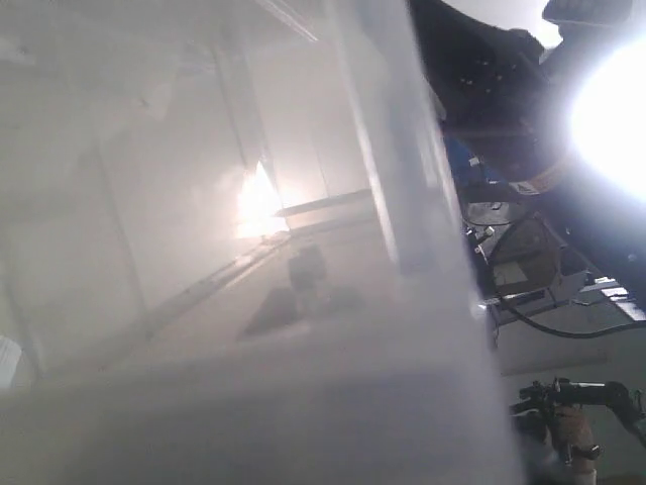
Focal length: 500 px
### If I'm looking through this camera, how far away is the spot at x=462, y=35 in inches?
11.1

